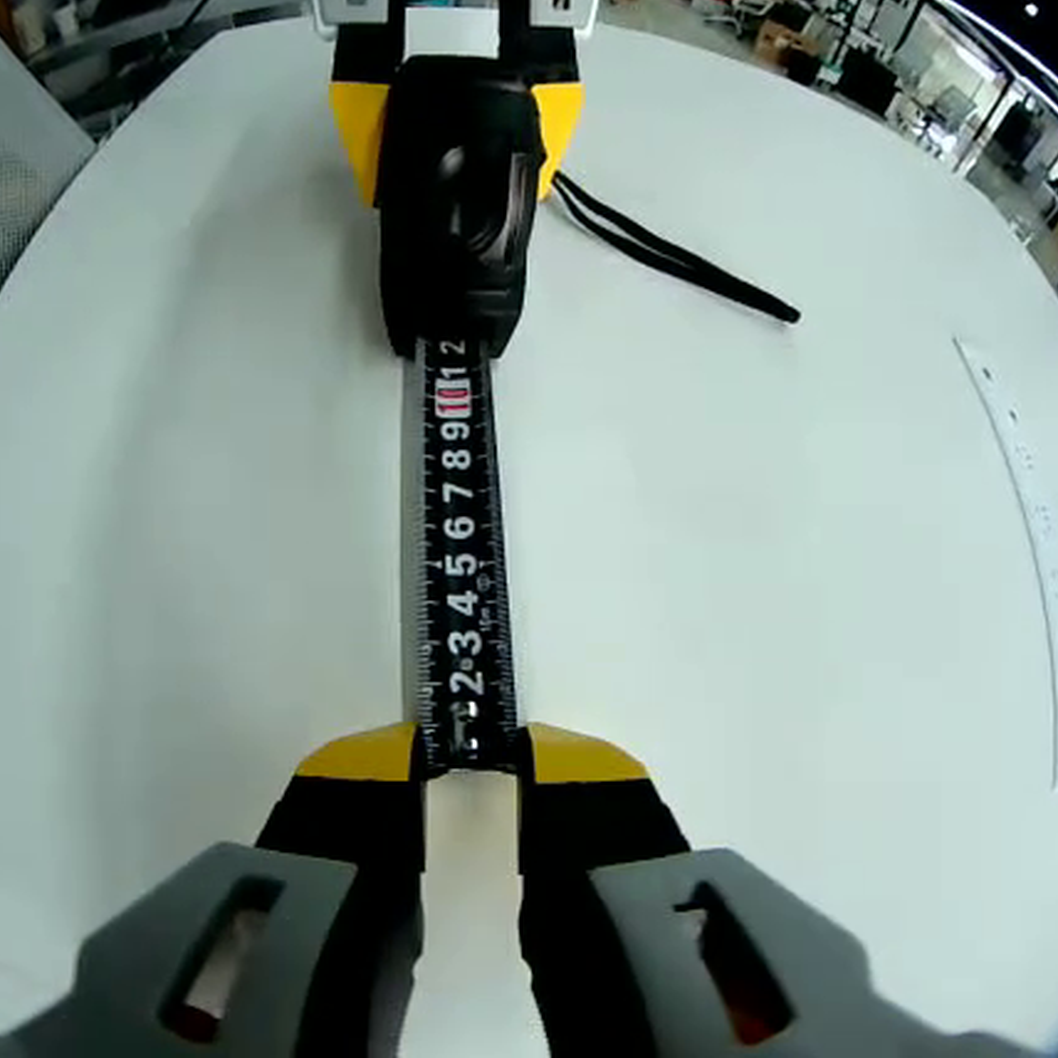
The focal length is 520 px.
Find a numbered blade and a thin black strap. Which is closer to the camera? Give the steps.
Numbered blade: at (463, 619), depth ≈ 11.9 cm
Thin black strap: at (656, 253), depth ≈ 20.5 cm
Comparison: 11.9 < 20.5
Closer to the camera: numbered blade
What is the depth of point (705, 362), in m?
0.18
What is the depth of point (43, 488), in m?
0.14
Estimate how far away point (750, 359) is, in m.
0.18
